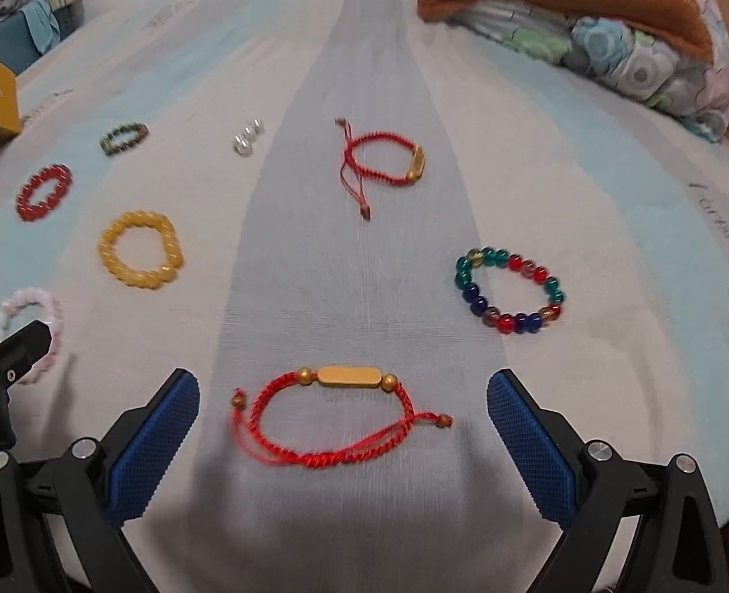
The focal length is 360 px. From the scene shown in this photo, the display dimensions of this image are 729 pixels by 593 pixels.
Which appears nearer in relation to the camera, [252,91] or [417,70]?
[252,91]

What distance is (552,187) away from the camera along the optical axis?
25.8cm

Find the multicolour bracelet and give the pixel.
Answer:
(510,290)

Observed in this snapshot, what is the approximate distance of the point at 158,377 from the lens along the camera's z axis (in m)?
0.155

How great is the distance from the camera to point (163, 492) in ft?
0.407

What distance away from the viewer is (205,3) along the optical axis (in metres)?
0.692

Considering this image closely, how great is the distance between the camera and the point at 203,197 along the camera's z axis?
0.226m

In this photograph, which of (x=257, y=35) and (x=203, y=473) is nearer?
(x=203, y=473)

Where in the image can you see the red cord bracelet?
(338, 414)

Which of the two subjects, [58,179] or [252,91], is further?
[252,91]

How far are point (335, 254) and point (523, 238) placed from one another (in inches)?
4.94

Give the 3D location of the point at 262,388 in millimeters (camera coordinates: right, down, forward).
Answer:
(-47, 43, 157)

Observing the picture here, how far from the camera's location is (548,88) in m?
0.431

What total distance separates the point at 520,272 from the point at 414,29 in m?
0.634

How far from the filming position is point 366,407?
158 mm

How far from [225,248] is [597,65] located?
74.2 centimetres

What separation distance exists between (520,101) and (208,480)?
0.480 meters

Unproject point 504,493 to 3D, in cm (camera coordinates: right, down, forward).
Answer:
(6.4, 9.0, 13.5)

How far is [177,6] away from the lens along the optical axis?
0.688 meters
